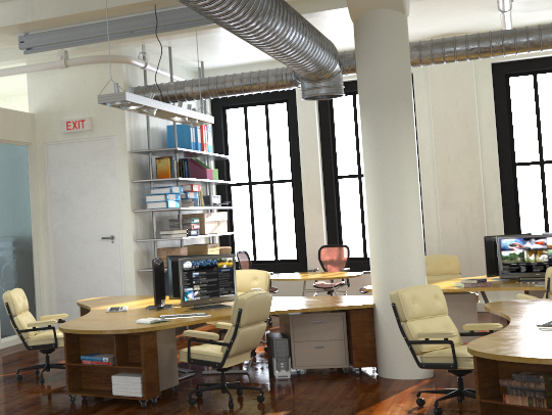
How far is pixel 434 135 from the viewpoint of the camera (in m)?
16.0

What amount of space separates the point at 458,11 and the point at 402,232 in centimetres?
546

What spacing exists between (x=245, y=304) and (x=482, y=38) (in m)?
5.50

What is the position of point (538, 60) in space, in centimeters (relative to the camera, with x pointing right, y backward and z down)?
(398, -1609, -233)

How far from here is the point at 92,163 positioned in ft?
44.8

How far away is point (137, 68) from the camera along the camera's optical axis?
14.1 metres

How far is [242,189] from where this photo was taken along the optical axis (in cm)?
2273

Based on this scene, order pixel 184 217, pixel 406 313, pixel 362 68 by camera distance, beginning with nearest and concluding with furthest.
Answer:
1. pixel 406 313
2. pixel 362 68
3. pixel 184 217

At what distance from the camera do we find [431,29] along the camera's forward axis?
50.0ft

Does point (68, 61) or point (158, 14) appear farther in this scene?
point (68, 61)

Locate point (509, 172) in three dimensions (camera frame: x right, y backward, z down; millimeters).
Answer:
(3582, -16193, -574)

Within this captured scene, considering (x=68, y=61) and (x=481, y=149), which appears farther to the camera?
(x=481, y=149)

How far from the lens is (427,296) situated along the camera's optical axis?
27.8 feet

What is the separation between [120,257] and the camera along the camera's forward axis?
13.6m

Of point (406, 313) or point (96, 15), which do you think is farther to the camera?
point (96, 15)

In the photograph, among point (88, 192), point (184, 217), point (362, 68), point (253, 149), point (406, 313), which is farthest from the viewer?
point (253, 149)

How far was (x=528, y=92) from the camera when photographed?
23.4 m

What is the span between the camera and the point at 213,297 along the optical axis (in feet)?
32.6

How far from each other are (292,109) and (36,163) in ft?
16.8

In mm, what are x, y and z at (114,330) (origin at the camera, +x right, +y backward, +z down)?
(-1411, -8115, 1113)

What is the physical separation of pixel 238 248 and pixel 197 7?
15.8 metres

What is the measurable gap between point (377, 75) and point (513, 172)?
23.3 feet

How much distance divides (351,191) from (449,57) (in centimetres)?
1104
